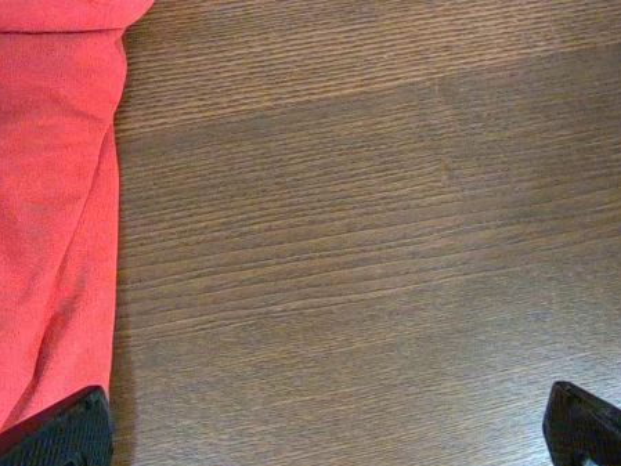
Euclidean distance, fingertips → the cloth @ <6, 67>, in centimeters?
approximately 21.4cm
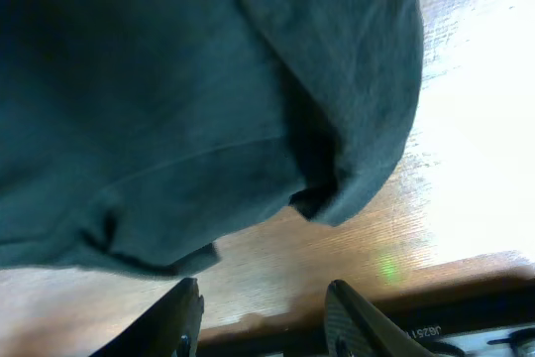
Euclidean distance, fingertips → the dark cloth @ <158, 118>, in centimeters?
approximately 10.2cm
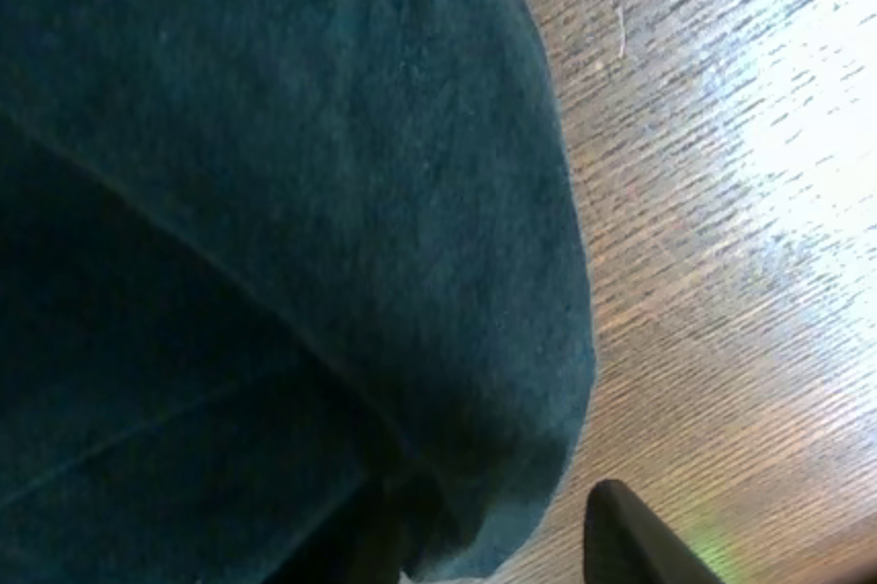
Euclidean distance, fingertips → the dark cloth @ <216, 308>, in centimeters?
approximately 5.3cm
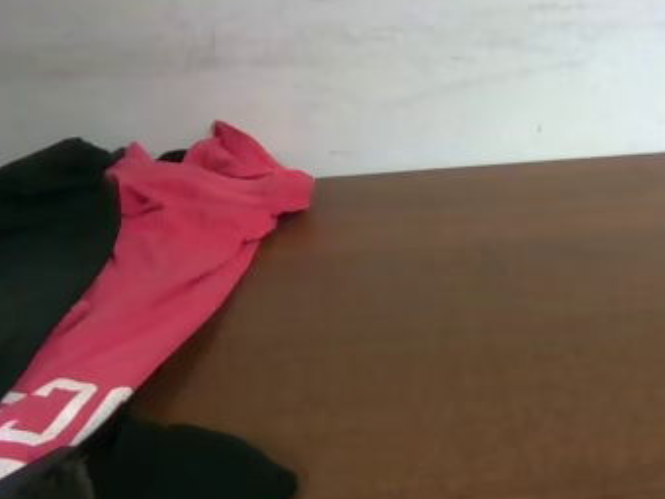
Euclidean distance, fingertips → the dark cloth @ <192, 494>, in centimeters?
approximately 22.2cm
